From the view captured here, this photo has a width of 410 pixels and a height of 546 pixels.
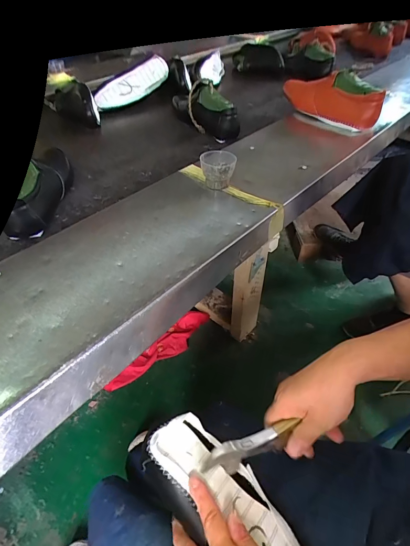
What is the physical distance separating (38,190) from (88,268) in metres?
0.227

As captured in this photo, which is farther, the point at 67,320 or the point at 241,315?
the point at 241,315

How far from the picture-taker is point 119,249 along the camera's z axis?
46.8cm

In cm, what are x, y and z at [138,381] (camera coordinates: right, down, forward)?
(-22.4, 36.2, 105.4)

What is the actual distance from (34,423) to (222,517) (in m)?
0.215

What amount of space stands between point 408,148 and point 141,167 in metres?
2.184

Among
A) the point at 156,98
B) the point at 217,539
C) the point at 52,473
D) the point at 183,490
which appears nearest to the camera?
the point at 217,539

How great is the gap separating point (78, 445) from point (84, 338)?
75.7 centimetres

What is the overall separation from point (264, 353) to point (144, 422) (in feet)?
1.518

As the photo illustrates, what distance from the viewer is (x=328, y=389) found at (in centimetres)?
34.2

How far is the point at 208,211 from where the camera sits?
56.0cm

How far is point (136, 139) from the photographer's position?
2.747 feet

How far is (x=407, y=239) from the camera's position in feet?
2.852

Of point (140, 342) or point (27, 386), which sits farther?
point (140, 342)

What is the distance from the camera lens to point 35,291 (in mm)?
414

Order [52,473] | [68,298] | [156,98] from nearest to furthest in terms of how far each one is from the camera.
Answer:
1. [68,298]
2. [52,473]
3. [156,98]

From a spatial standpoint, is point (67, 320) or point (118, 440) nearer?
point (67, 320)

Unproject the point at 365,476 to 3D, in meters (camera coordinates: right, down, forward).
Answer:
(0.185, 0.236, 0.365)

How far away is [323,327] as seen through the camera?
46.17 inches

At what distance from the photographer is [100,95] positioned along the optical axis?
3.175 ft

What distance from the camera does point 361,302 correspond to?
1226 mm

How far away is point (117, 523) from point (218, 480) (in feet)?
0.502

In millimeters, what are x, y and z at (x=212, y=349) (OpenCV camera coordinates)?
(25, 271, 1120)
